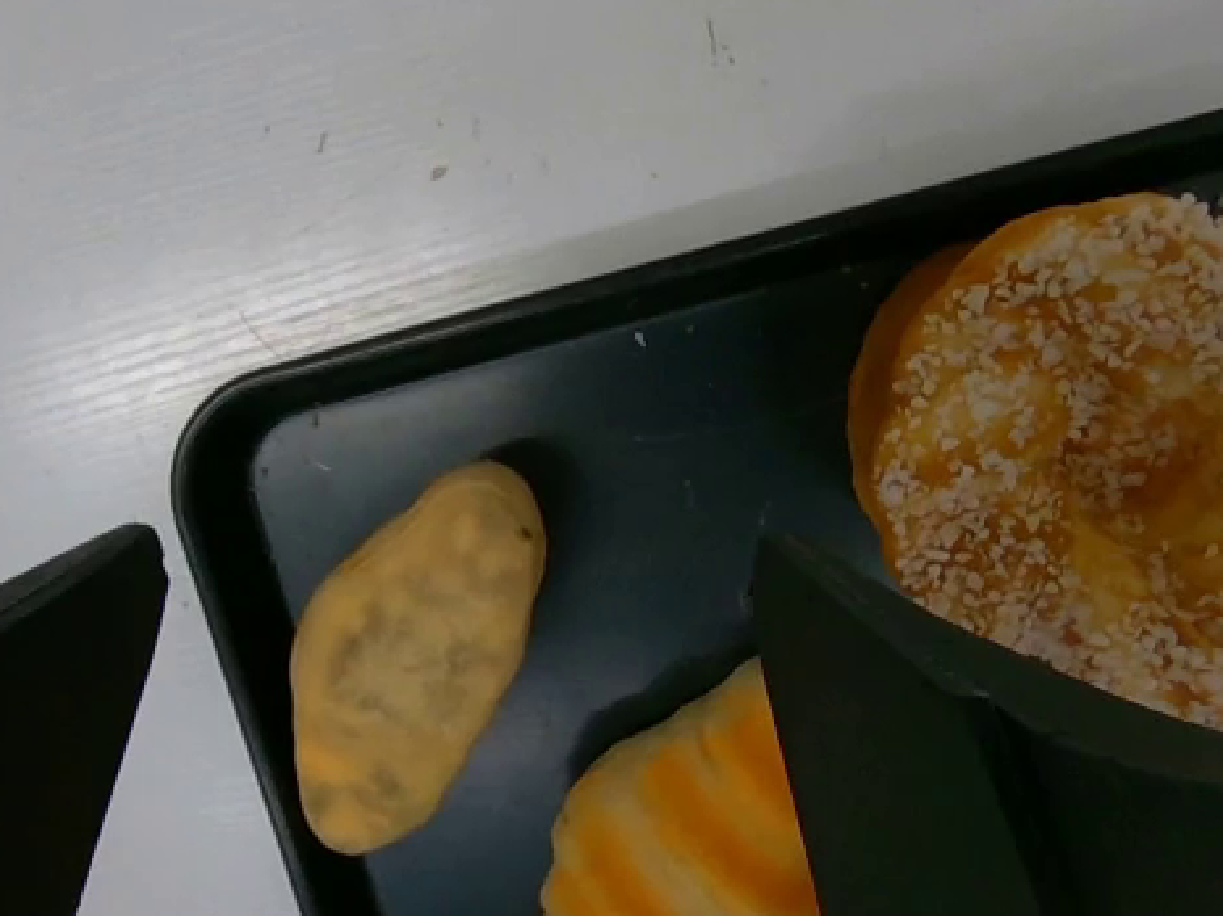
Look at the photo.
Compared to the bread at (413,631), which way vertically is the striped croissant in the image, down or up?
down
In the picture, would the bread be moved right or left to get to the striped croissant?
right
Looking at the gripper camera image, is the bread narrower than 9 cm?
yes
